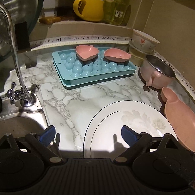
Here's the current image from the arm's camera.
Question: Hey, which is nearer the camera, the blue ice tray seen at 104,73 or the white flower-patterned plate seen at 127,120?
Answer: white flower-patterned plate

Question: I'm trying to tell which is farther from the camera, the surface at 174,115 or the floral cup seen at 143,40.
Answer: floral cup seen at 143,40

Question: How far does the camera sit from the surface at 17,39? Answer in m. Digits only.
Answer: 0.183

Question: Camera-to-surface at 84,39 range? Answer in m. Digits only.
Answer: 0.330

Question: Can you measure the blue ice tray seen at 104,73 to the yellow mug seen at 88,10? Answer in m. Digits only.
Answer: 0.212

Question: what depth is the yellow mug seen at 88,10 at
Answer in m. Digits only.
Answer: 0.269

